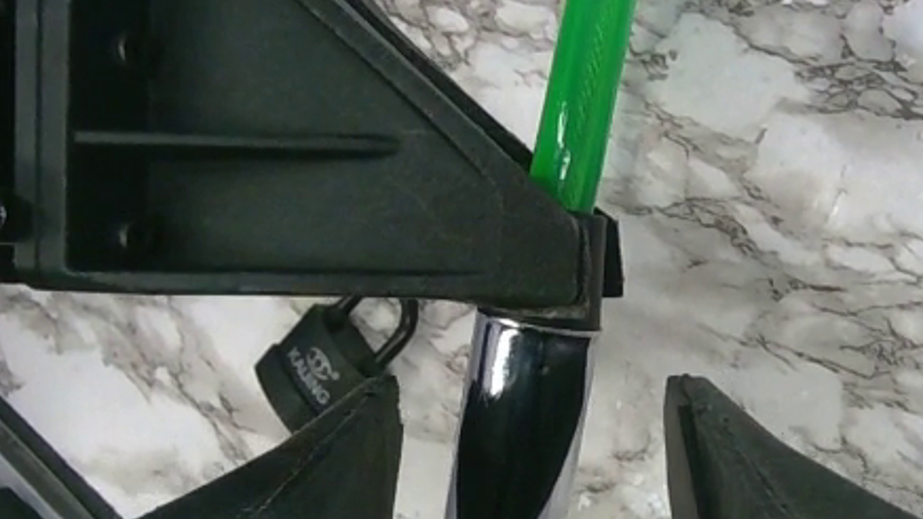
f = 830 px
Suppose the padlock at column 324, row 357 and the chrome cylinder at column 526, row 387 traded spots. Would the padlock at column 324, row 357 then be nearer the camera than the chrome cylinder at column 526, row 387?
yes

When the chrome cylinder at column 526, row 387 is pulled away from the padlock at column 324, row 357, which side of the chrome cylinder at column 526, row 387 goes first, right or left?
right

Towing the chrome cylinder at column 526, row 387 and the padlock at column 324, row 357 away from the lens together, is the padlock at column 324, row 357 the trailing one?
no

